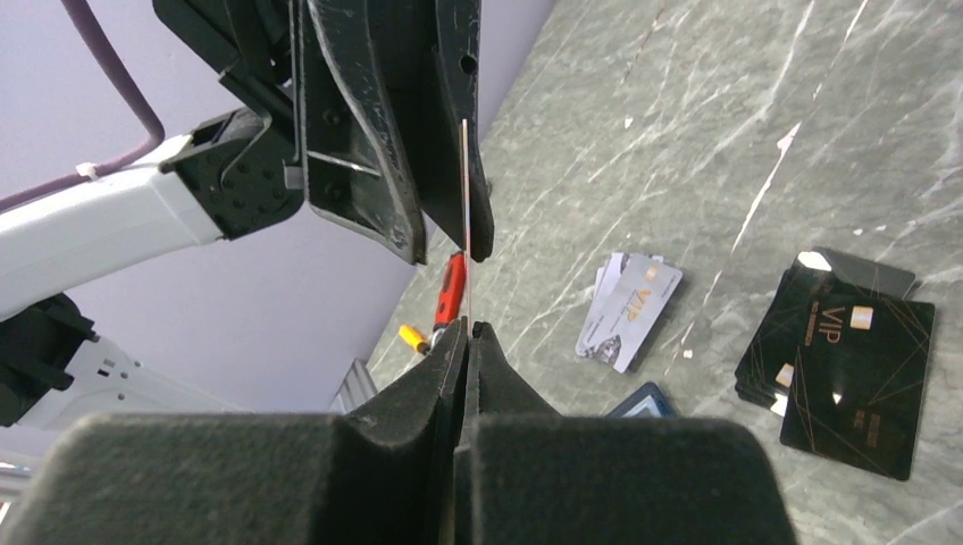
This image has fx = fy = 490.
How long is the dark card located at (851, 422) please? In metres, please. Answer in JSON. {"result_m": 0.086}
